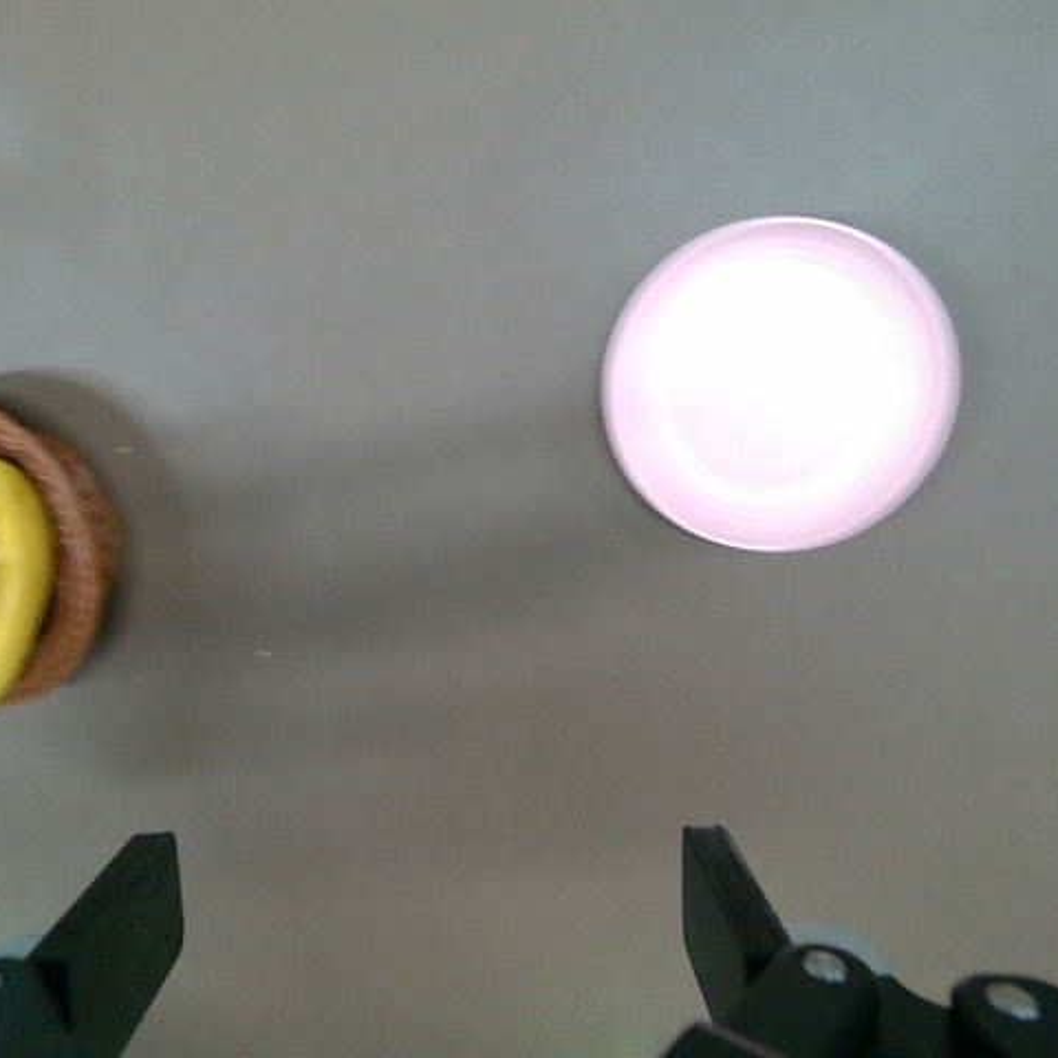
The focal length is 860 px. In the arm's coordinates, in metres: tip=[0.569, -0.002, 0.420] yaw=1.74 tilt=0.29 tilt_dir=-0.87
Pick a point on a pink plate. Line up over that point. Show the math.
Pink plate: pixel (779, 391)
Where the gripper would land: (622, 463)
Offset right in the image ≈ 0.094 m
Offset up in the image ≈ 0.049 m
Image right, in the arm's axes = (cos(yaw), sin(yaw)) = (cos(1.74), sin(1.74)) = (-0.168, 0.986)
Image up, in the arm's axes = (-sin(yaw), cos(yaw)) = (-0.986, -0.168)
Move = offset right · image right + offset up · image up = 0.094 · (-0.168, 0.986) + 0.049 · (-0.986, -0.168) = (-0.064, 0.084) m
New position = tip + move = (0.569, -0.002) + (-0.064, 0.084) = (0.505, 0.082) m
Length of the move = √((-0.064)² + 0.084²) = 0.106 m
Already lined up (within 0.02 m)? 0.106 ≥ 0.02, so no
